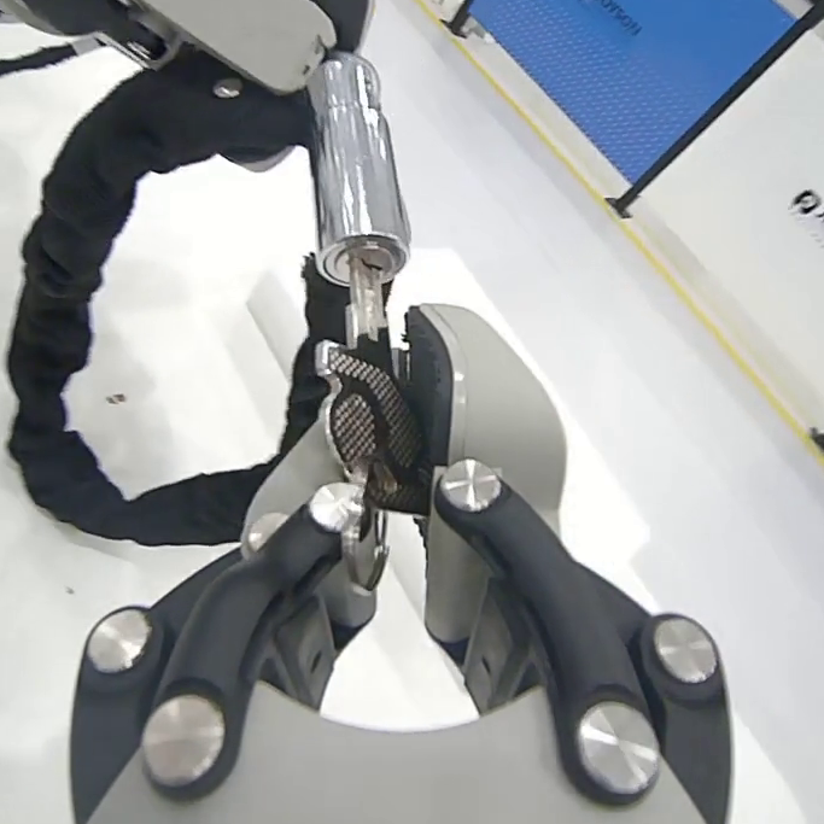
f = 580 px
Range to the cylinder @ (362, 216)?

It's roughly 12.4 cm from the lens.

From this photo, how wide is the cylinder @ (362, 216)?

Around 1.8 cm across.

